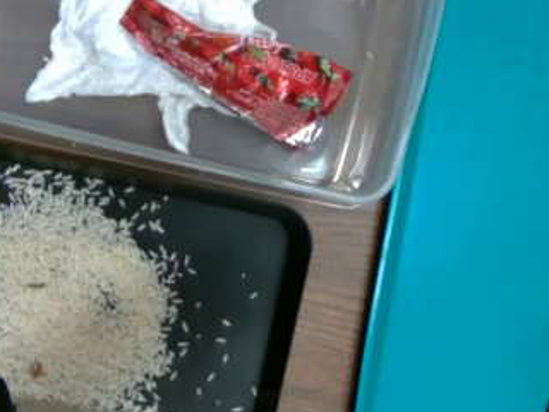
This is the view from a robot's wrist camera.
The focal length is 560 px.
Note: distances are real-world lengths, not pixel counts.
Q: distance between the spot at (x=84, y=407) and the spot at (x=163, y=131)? 18.9 centimeters
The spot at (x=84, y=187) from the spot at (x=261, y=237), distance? 12.0 centimeters
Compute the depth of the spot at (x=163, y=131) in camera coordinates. 36.6 centimeters
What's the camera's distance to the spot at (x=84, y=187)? 36.6 centimeters
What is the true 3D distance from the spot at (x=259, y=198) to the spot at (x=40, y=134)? 14.8 centimeters
